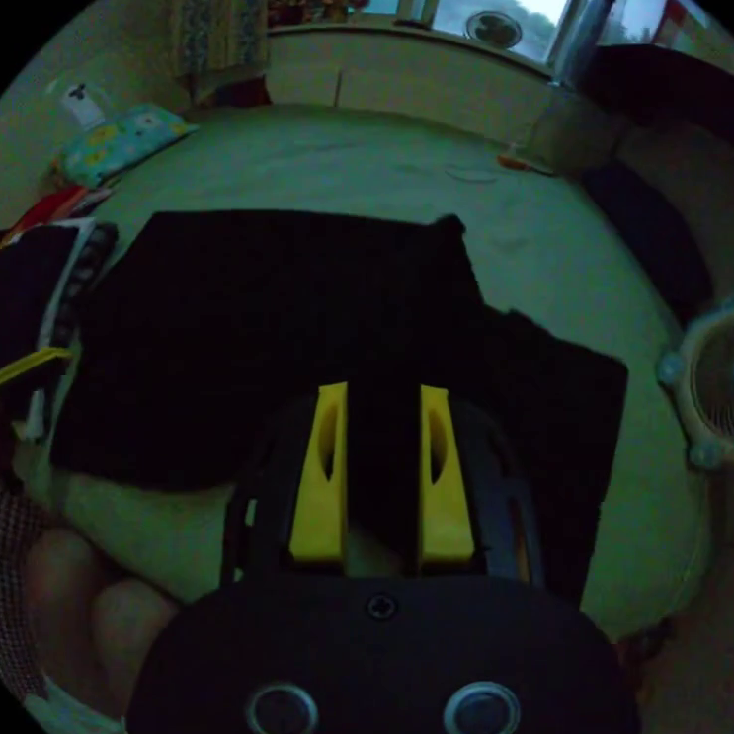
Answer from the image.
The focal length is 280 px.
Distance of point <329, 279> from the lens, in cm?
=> about 42.0 centimetres
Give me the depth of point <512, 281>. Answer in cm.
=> about 49.0 centimetres
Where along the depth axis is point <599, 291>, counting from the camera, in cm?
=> about 52.3 centimetres
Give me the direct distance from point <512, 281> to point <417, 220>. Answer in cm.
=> about 24.3 centimetres
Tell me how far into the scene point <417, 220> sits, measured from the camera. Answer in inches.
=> about 22.2 inches
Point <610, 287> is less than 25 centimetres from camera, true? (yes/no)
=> no
